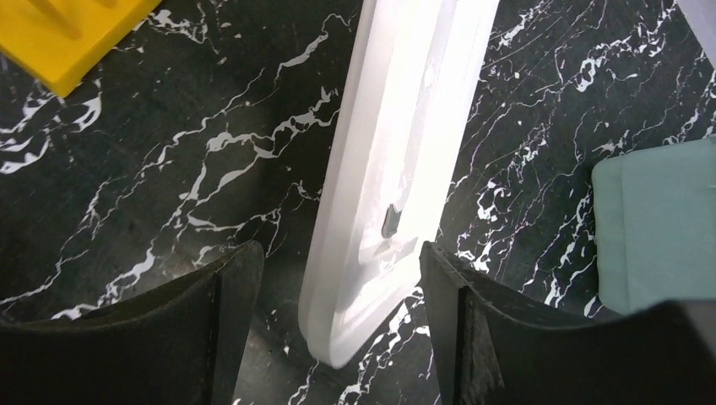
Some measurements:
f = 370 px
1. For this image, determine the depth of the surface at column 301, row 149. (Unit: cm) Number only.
31
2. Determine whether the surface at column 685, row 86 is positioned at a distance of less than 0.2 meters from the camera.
No.
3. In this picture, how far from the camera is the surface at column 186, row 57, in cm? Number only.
28
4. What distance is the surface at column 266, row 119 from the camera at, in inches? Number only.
12
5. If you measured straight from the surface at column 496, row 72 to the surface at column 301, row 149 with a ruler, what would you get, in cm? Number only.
22
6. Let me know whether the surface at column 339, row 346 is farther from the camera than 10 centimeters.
Yes.
